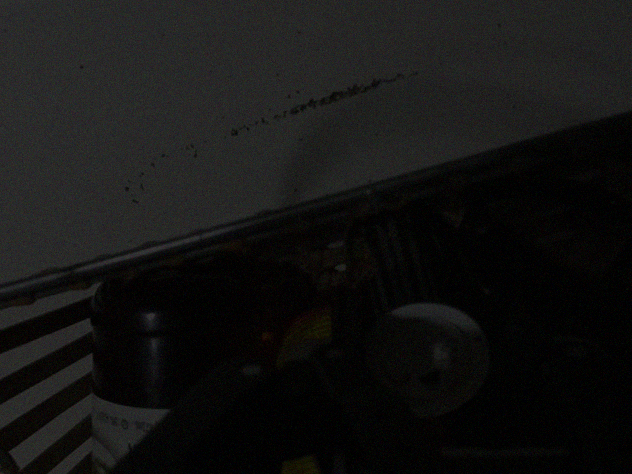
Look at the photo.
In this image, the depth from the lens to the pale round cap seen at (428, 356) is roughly 16.5 cm.
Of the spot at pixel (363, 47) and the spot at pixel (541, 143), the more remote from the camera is the spot at pixel (363, 47).
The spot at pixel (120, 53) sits 22.7 cm from the camera.
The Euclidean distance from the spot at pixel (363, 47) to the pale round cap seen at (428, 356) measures 12.7 cm.
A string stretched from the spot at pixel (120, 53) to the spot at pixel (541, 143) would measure 16.4 cm.
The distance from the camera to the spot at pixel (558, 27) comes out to 22.3 cm.
